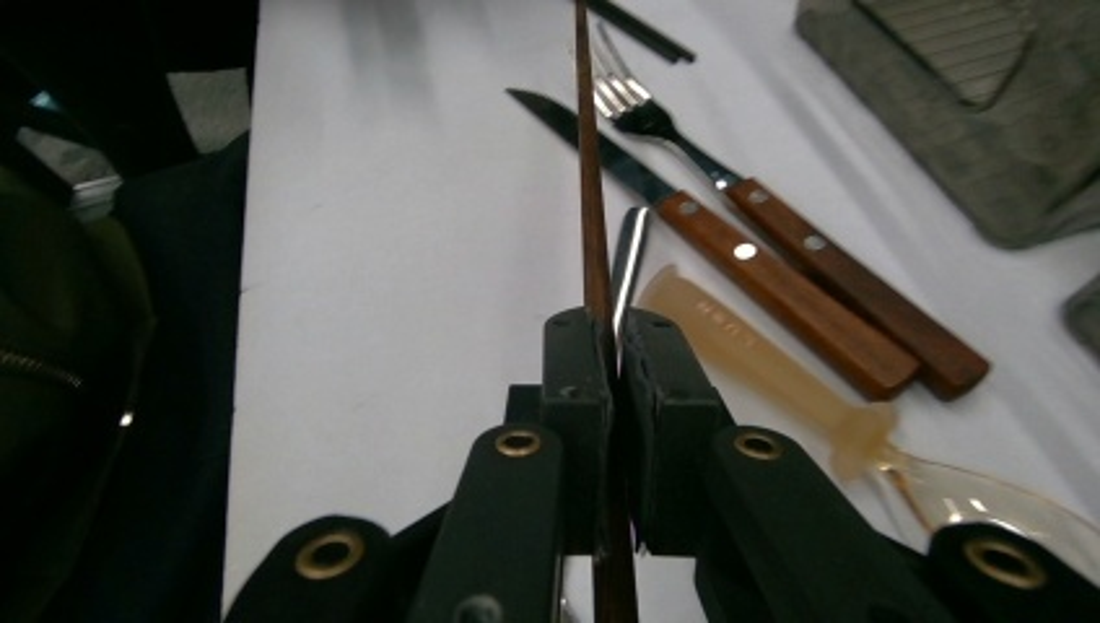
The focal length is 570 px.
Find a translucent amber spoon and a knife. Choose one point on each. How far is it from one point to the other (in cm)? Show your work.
Translucent amber spoon: at (948, 494), depth ≈ 14.5 cm
Knife: at (867, 359), depth ≈ 15.9 cm
Gap across the image ≈ 3.6 cm
Depth gap = 15.9 − 14.5 = 1.4 cm
Distance = √(gap across the image² + depth gap²) = √(3.6² + 1.4²) = 3.9 cm
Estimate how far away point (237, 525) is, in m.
0.167
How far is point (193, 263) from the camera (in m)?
0.305
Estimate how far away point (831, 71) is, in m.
0.244
